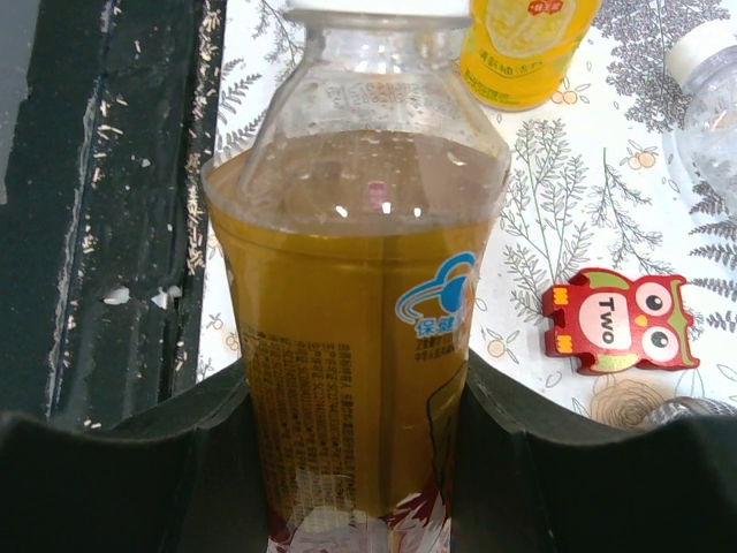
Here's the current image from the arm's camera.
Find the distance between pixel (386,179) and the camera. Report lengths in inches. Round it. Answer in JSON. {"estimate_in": 3}
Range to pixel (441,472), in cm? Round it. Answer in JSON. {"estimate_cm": 10}
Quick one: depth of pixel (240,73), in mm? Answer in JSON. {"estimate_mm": 309}
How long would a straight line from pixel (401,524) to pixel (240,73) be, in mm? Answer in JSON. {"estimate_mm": 302}
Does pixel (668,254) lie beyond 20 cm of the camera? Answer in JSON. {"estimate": true}
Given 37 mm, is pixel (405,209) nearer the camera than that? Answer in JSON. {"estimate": false}
